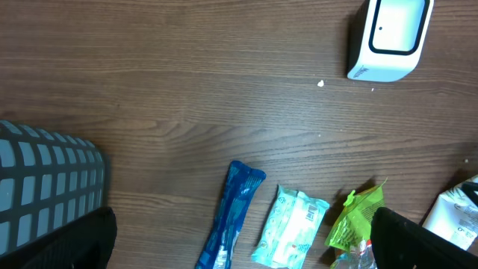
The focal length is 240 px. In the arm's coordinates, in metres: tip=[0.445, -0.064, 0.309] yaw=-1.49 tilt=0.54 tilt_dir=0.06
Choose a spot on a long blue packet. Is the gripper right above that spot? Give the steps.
Long blue packet: at (246, 178)
Spot straight below the gripper: (236, 172)
Offset right in the picture ≈ 0.015 m
Offset up in the picture ≈ -0.008 m
Picture right, in the arm's axes = (cos(yaw), sin(yaw)) = (cos(-1.49), sin(-1.49)) = (0.081, -0.997)
Picture up, in the arm's axes = (-sin(yaw), cos(yaw)) = (0.997, 0.081)
Move = offset right × picture right + offset up × picture up = 0.015 × (0.081, -0.997) + (-0.008) × (0.997, 0.081) = (-0.007, -0.016) m
Goal = tip + move = (0.445, -0.064) + (-0.007, -0.016) = (0.438, -0.080) m
Length of the move = √((-0.007)² + (-0.016)²) = 0.017 m
Lined up (within 0.02 m)? 0.017 < 0.02, so yes
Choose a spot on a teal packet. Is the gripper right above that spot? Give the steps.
Teal packet: at (297, 211)
Spot straight below the gripper: (236, 172)
Offset right in the picture ≈ 0.093 m
Offset up in the picture ≈ -0.060 m
Picture right, in the arm's axes = (cos(yaw), sin(yaw)) = (cos(-1.49), sin(-1.49)) = (0.081, -0.997)
Picture up, in the arm's axes = (-sin(yaw), cos(yaw)) = (0.997, 0.081)
Move = offset right × picture right + offset up × picture up = 0.093 × (0.081, -0.997) + (-0.060) × (0.997, 0.081) = (-0.052, -0.098) m
Goal = tip + move = (0.445, -0.064) + (-0.052, -0.098) = (0.393, -0.162) m
Length of the move = √((-0.052)² + (-0.098)²) = 0.111 m
Lined up (within 0.02 m)? 0.111 ≥ 0.02, so no
